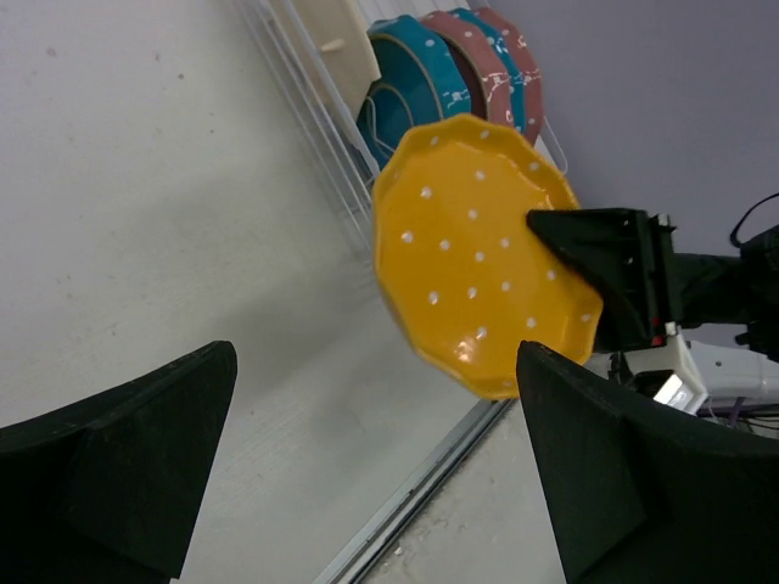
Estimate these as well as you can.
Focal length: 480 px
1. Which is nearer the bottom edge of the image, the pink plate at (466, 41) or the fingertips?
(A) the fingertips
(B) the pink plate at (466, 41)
A
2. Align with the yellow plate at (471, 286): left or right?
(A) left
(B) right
B
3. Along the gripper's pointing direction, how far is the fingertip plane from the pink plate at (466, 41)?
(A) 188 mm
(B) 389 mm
B
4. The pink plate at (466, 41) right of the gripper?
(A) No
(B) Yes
B
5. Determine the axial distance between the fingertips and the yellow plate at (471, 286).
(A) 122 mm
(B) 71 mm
A
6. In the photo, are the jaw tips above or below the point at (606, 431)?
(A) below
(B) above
B
